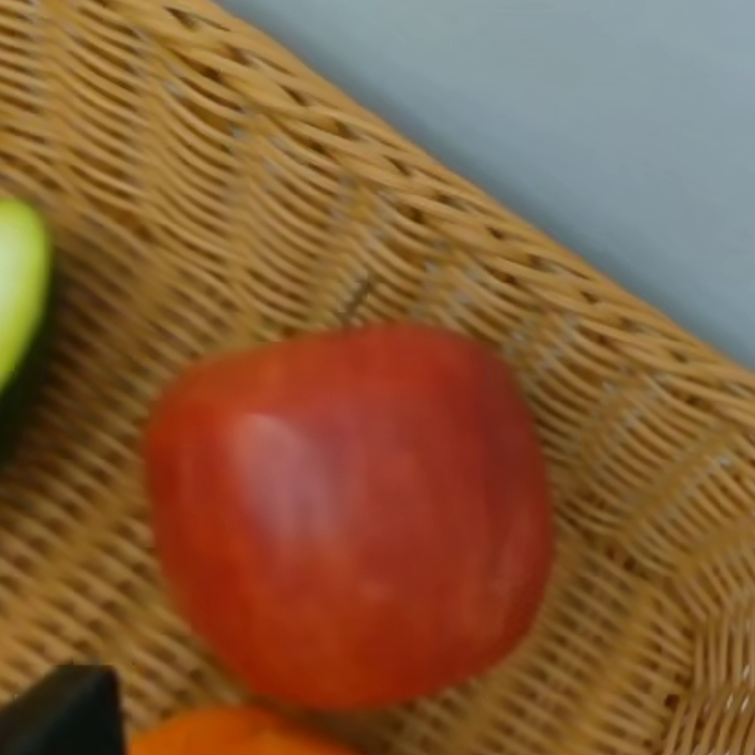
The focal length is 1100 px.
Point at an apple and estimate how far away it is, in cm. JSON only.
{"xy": [351, 509], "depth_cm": 18.9}
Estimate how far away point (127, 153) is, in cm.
25.9
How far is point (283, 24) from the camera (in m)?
0.25
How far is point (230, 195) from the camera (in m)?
0.25
